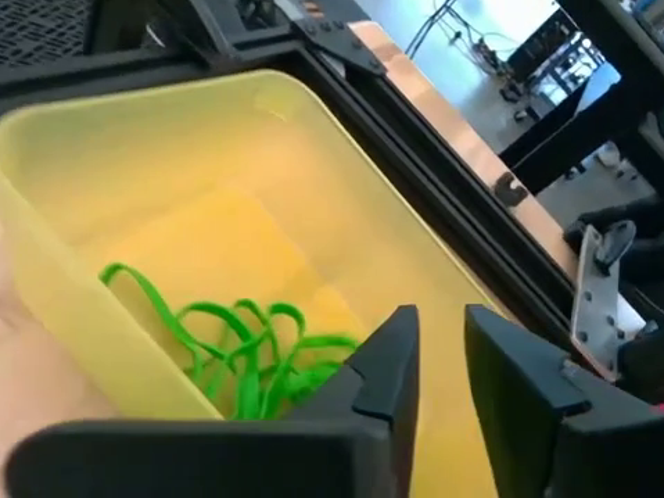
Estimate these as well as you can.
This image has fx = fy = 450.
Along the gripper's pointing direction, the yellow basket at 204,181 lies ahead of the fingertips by 0.120 m.
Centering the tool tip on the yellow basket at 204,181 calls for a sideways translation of 0.104 m to the left.
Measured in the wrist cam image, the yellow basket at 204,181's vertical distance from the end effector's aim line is 0.014 m up.
